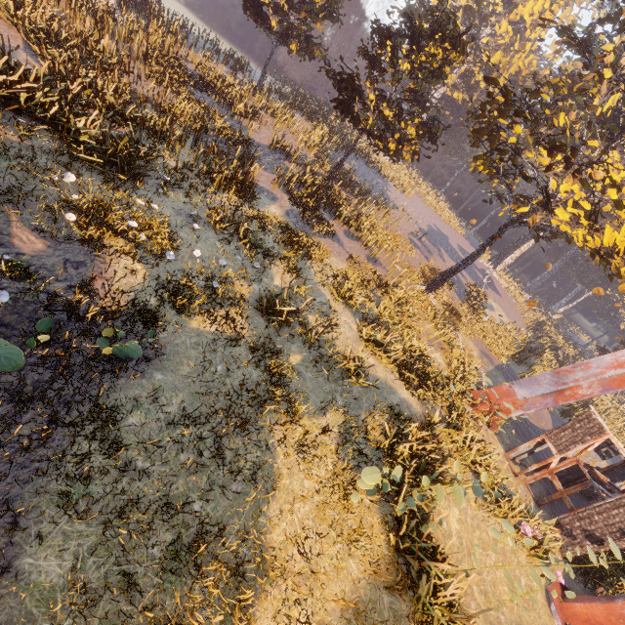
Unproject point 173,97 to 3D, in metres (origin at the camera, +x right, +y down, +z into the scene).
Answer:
(-7.64, -11.82, 17.16)

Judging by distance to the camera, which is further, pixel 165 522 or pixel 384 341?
pixel 384 341

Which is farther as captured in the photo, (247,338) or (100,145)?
(100,145)

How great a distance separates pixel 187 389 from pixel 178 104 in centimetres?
1565

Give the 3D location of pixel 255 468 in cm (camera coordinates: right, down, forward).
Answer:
(-132, 360, 722)

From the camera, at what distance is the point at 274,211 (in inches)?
663

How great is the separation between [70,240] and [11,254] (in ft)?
4.37

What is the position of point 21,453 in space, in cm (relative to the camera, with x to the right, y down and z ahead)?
(-474, 230, 510)

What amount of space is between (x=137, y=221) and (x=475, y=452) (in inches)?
556

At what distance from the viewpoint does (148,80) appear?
59.9 ft

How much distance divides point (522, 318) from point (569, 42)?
99.7ft

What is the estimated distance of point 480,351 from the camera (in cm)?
2194

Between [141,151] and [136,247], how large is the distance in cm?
547

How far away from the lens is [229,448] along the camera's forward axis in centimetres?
694

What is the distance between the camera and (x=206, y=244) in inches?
445

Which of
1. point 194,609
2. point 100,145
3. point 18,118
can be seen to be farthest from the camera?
point 100,145

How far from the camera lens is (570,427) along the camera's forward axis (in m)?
13.0

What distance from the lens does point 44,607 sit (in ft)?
14.8

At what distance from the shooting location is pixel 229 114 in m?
21.9

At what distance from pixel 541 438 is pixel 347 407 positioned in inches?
399

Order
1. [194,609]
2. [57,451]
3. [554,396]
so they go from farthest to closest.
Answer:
[554,396], [57,451], [194,609]

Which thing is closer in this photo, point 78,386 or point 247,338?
point 78,386

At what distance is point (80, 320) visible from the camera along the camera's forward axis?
683 centimetres
